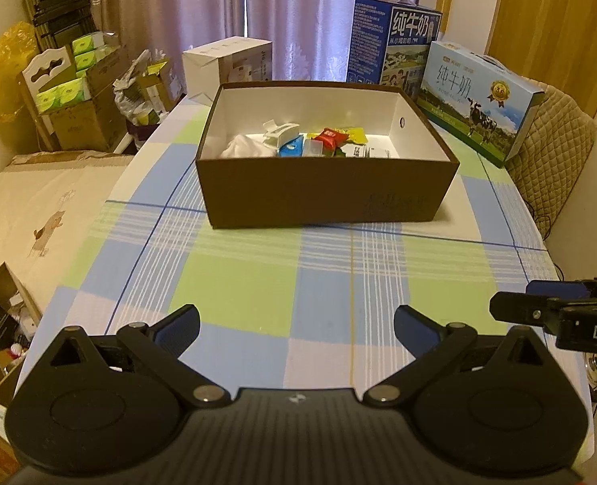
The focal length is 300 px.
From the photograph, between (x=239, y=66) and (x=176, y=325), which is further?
(x=239, y=66)

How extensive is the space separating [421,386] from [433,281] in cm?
35.3

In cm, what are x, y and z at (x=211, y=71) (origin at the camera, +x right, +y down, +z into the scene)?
(-19.3, -37.7, 56.2)

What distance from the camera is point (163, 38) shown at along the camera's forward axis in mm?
1300

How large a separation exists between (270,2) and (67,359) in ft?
5.444

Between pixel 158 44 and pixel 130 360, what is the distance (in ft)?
6.166

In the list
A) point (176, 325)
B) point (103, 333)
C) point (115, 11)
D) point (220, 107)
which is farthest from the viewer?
point (115, 11)

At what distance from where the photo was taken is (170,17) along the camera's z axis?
1204mm

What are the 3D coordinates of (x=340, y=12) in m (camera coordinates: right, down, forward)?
(0.208, -1.143, 1.155)

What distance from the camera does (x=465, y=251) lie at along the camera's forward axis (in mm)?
413

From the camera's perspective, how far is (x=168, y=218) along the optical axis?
0.430 metres

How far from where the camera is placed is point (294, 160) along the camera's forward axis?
1.086ft

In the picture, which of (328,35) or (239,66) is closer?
(239,66)

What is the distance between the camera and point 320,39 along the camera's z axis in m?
1.290

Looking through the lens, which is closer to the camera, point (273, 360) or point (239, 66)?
point (273, 360)

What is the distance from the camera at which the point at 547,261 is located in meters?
0.405

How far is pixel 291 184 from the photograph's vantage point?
14.22 inches

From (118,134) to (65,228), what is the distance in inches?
21.57

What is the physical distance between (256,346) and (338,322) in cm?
9.8

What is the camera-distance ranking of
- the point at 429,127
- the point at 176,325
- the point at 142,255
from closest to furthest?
1. the point at 176,325
2. the point at 142,255
3. the point at 429,127

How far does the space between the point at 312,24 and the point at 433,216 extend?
1.343 m

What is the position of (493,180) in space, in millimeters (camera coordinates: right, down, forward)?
(418, -130, 532)

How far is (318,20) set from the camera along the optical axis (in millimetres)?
1206
